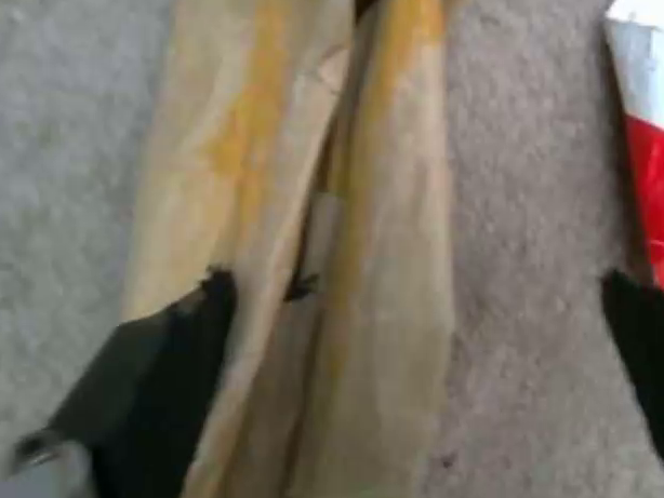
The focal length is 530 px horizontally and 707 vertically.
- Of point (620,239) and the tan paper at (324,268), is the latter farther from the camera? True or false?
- false
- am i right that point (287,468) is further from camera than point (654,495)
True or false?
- false
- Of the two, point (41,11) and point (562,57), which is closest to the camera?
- point (41,11)
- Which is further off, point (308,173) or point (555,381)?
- point (555,381)
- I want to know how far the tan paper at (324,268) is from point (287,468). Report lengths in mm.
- 38 mm
